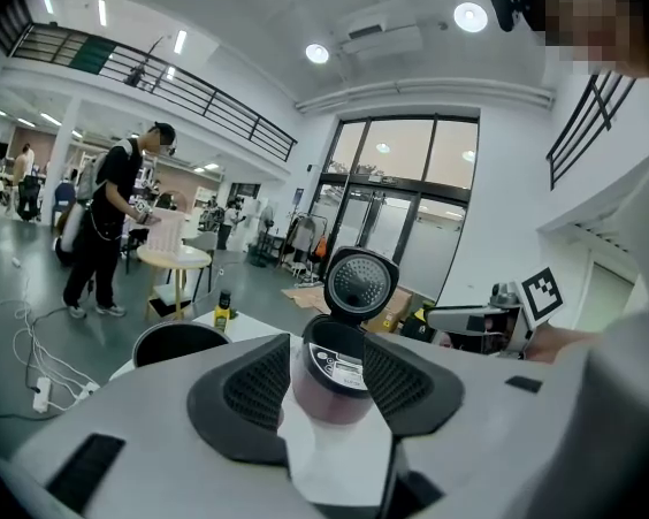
Q: Hey, which is nearer the camera, point (x=378, y=120) or the cooker @ (x=334, y=371)?
(A) point (x=378, y=120)
(B) the cooker @ (x=334, y=371)
A: B
Q: Hey, which is nearer the camera, point (x=421, y=275) or point (x=256, y=398)?
(A) point (x=256, y=398)
(B) point (x=421, y=275)
A: A
Q: Hey, which is nearer the camera, point (x=223, y=182) or point (x=270, y=318)?
(A) point (x=223, y=182)
(B) point (x=270, y=318)
A: B
